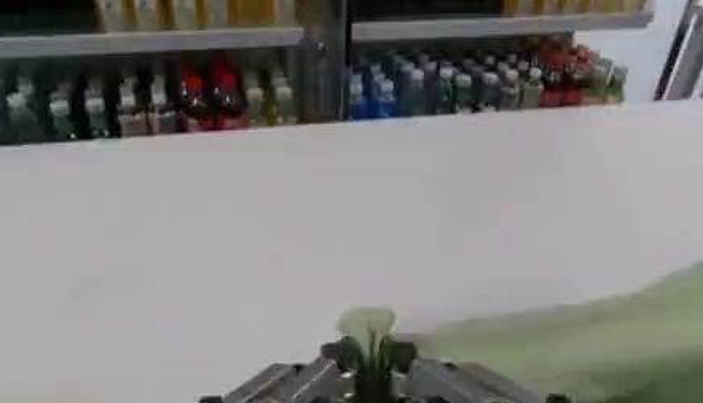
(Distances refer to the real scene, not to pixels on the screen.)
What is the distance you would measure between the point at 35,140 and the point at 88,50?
244mm

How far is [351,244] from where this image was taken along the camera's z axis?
0.400 m

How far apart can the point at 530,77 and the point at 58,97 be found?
3.905ft

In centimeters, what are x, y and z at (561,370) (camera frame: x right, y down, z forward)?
(11.7, 9.4, 29.4)

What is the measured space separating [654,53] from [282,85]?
1.891 m

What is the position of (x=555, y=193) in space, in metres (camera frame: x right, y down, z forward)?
(0.184, -0.007, 0.482)

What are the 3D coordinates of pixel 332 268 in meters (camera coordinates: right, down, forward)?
(-0.014, 0.048, 0.375)

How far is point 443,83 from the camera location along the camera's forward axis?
53.85 inches

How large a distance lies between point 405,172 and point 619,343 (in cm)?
23.9

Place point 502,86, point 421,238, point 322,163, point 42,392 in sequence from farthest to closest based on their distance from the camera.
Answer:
point 502,86
point 322,163
point 421,238
point 42,392

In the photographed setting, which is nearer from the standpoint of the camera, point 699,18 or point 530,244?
point 530,244

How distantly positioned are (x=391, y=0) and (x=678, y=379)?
1.127 metres

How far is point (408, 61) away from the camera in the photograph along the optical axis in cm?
147.3

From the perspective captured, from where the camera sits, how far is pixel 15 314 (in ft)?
1.041

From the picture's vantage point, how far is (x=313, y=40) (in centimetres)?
116.8

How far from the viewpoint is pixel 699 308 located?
0.351 meters

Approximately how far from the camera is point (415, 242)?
1.336ft

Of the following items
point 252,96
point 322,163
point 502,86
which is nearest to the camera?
point 322,163

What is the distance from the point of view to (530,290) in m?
0.369

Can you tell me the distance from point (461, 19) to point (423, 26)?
0.101 meters

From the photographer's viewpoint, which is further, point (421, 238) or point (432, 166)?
point (432, 166)

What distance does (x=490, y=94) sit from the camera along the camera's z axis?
1.428m

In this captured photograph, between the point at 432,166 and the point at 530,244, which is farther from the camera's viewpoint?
the point at 432,166
